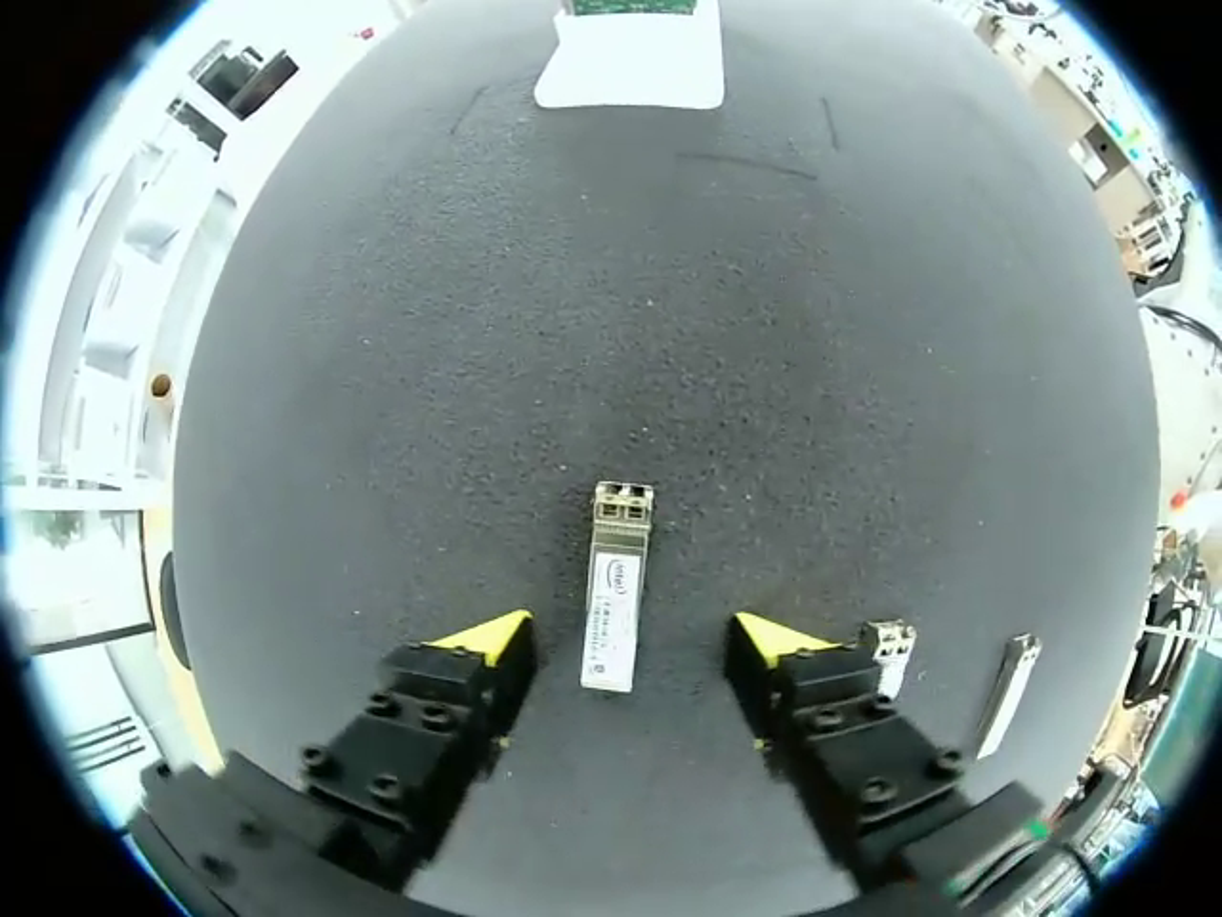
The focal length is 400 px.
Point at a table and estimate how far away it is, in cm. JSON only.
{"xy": [573, 285], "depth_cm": 11.2}
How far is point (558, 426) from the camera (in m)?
0.110
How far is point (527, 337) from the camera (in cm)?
11.2
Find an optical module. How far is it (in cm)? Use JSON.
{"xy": [615, 610], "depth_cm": 9.9}
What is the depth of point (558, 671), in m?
0.106
